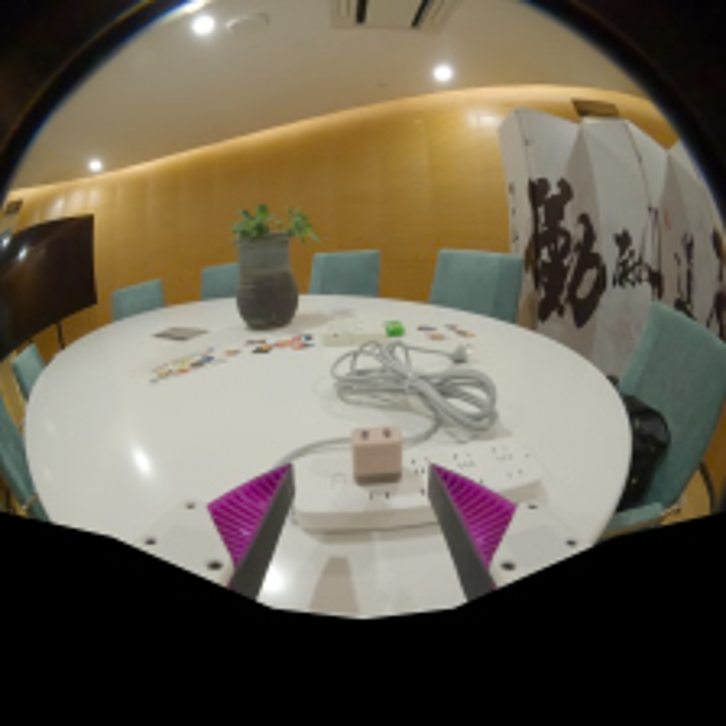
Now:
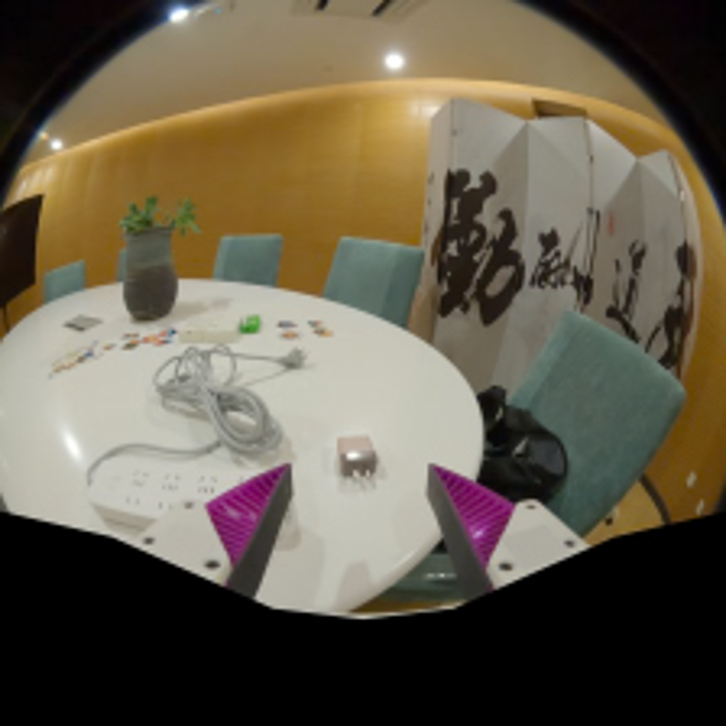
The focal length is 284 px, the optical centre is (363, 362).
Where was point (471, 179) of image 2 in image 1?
[550, 187]
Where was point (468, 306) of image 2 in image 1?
[563, 309]
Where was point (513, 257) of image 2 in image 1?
[595, 260]
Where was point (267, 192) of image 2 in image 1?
[345, 212]
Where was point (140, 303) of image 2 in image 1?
[263, 309]
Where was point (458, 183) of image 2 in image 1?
[540, 191]
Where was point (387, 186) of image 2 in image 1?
[463, 198]
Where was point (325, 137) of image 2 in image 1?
[394, 154]
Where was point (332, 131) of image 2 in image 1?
[398, 147]
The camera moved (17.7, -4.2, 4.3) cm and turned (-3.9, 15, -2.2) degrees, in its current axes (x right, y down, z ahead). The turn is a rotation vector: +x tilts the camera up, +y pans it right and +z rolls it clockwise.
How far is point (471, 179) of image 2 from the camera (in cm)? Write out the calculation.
Match in image 1: (550, 187)
Lens distortion: too large to triangulate
Depth by eye ≈ 103.6 cm
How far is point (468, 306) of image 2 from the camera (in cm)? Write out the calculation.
Match in image 1: (563, 309)
Lens distortion: too large to triangulate
Depth by eye ≈ 134.1 cm
